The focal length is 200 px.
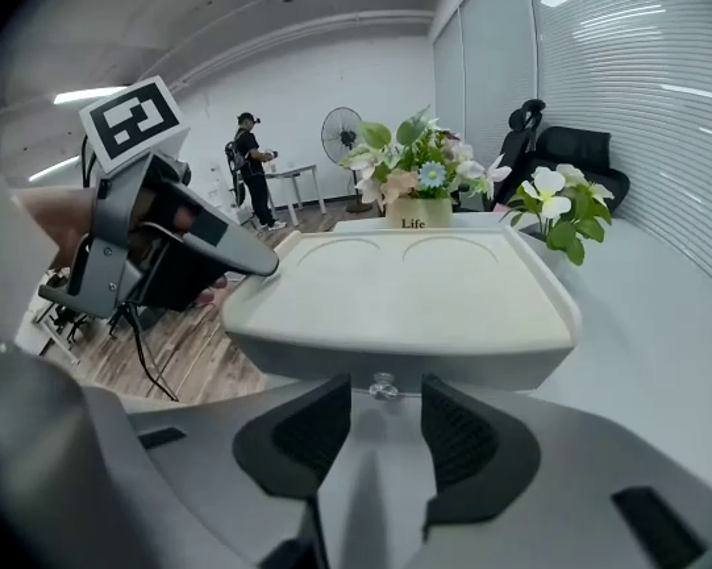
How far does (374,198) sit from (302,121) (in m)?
3.70

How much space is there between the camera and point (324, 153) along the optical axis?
3.05 meters

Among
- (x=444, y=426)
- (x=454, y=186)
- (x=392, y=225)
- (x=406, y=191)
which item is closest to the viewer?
(x=444, y=426)

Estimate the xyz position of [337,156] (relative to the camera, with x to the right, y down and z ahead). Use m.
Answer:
(-0.342, -2.047, 2.866)

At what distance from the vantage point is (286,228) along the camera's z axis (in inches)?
116.34

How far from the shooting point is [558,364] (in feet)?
0.27

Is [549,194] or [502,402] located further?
[549,194]

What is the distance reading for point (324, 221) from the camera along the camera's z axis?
114.12 inches

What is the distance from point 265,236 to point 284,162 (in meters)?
1.49

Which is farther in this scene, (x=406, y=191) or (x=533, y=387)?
(x=406, y=191)

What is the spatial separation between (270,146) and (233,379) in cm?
375.0

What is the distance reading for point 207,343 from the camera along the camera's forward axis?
3.943 feet

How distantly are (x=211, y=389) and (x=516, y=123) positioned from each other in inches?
87.21

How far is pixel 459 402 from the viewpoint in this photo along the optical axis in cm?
6.9

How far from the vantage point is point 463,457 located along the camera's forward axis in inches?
2.41

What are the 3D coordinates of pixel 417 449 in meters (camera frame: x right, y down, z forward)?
(0.037, 0.109, 0.105)

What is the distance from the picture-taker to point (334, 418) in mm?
93

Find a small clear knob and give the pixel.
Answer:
(381, 389)
